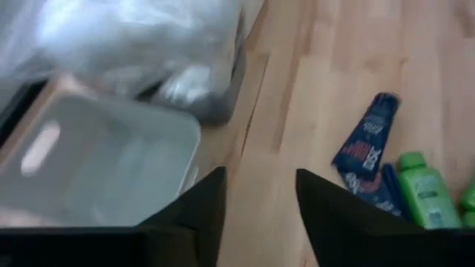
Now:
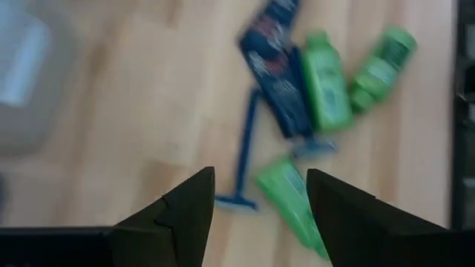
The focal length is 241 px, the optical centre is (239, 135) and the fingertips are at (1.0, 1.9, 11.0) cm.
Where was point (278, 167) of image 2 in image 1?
out of view
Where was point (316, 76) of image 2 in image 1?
[416, 197]
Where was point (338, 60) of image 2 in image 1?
[440, 180]
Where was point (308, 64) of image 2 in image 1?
[406, 185]
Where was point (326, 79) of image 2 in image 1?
[429, 201]
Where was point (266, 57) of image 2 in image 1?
[361, 178]
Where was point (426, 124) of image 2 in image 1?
out of view
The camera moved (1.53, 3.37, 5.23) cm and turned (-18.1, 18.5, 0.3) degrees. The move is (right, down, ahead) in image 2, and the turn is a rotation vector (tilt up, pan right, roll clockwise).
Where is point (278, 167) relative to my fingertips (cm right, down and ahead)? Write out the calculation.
Same point in image 1: out of view, so can't triangulate
Depth ~ 20.9 cm
Right of the camera = (x - centre x) * depth / focal length = (278 - 239) * 20.9 / 241 = 3.4 cm
Down from the camera = (y - centre y) * depth / focal length = (167 - 135) * 20.9 / 241 = 2.8 cm
From the fingertips = (right, down, depth) - fingertips = (3.4, 2.8, 20.9) - (1.0, 1.9, 11.0) = (2.4, 0.9, 9.9) cm
Would the fingertips close on that exact spot? no
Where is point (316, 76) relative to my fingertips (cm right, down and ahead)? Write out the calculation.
Same point in image 1: (416, 197)
Lens distortion: small
Without the rotation = (416, 197) rotated by (18.1, -18.5, -0.3) degrees = (313, 115)
Shift in y = 115 - 76 = 39 px
Pixels from centre = 115 - 135 = -20 px
Depth = (focal length * move down - pixels from centre * move ahead) / shift = (241 * 3.37 - (-20) * 5.23) / 39 = (812.17 - (-104.6)) / 39 = 916.77 / 39 = 23.5 cm
Right of the camera = (x - centre x) * depth / focal length = (316 - 239) * 23.5 / 241 = 7.5 cm
Down from the camera = (y - centre y) * depth / focal length = (76 - 135) * 23.5 / 241 = -5.8 cm
From the fingertips = (right, down, depth) - fingertips = (7.5, -5.8, 23.5) - (1.0, 1.9, 11.0) = (6.5, -7.7, 12.5) cm
Would the fingertips close on that exact spot? no
